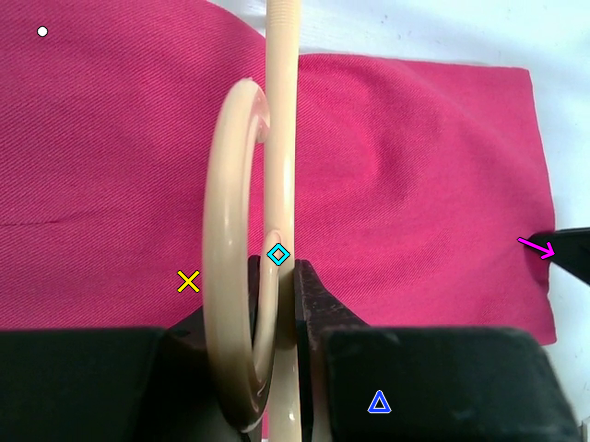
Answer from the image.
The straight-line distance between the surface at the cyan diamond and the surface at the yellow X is 97 mm.
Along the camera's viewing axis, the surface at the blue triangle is 30 mm out.
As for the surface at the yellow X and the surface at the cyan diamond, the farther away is the surface at the yellow X.
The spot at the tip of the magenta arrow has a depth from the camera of 304 mm.
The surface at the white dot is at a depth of 176 mm.
